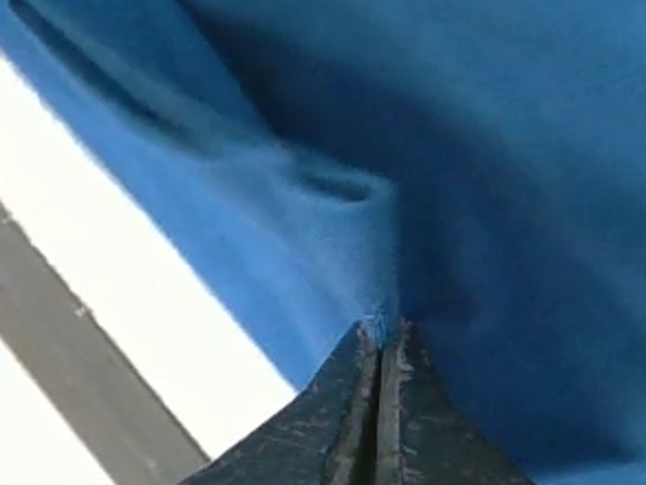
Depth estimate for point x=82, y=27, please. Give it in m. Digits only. 0.222
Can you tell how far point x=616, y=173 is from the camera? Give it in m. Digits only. 0.155
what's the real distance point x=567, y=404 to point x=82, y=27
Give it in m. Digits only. 0.150
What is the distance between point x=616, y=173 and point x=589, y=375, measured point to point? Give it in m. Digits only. 0.053
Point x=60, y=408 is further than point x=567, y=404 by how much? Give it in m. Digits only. 0.329
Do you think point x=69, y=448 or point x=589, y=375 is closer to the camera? point x=589, y=375
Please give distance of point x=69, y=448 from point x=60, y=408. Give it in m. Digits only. 0.035
